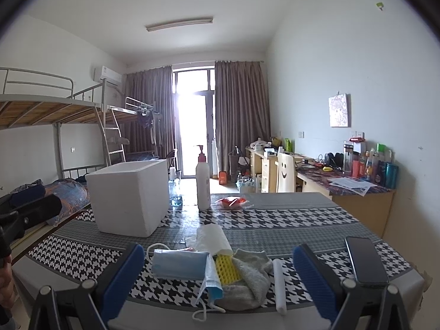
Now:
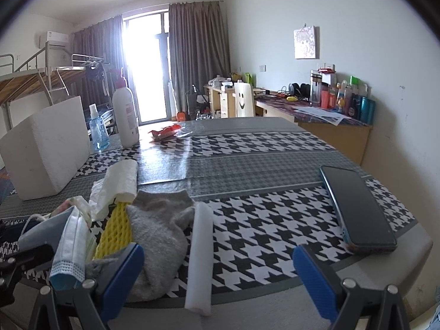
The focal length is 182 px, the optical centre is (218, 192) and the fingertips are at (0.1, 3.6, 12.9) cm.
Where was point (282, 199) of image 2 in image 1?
[319, 259]
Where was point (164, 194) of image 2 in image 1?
[253, 253]
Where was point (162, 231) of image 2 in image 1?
[258, 273]
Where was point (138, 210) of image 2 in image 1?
[241, 261]
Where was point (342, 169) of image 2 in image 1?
[360, 238]
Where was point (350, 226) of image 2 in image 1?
[359, 273]
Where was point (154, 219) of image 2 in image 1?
[252, 267]
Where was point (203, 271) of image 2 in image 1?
[283, 294]
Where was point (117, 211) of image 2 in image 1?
[221, 260]
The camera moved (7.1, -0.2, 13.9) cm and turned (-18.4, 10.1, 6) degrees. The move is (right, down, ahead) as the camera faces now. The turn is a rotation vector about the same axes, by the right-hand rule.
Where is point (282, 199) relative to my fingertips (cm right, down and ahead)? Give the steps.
Match in image 1: (319, 259)
Lens distortion: too large to triangulate
Estimated depth: about 21.3 cm
Right of the camera: about 7.8 cm
Down from the camera: about 0.8 cm
Offset = (right, down, depth) - fingertips = (7.8, 0.8, 21.3) - (0.1, 3.6, 12.9) = (7.7, -2.8, 8.4) cm
Between the fingers? no
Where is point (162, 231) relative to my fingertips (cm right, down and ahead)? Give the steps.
Match in image 1: (258, 273)
Lens distortion: too large to triangulate
Estimated depth: about 15.0 cm
Right of the camera: about -4.9 cm
Down from the camera: about 3.3 cm
Offset = (right, down, depth) - fingertips = (-4.9, 3.3, 15.0) - (0.1, 3.6, 12.9) = (-5.0, -0.3, 2.1) cm
Between the fingers? no
